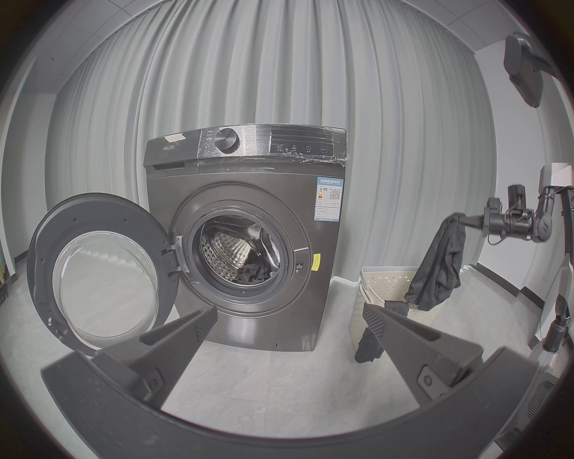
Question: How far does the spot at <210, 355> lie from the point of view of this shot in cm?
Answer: 52.3 centimetres, roughly.

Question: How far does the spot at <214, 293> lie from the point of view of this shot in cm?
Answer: 49.0 centimetres, roughly.

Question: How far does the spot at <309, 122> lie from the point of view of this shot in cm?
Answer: 76.3 centimetres, roughly.

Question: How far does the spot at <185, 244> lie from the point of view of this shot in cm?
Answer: 44.2 centimetres, roughly.

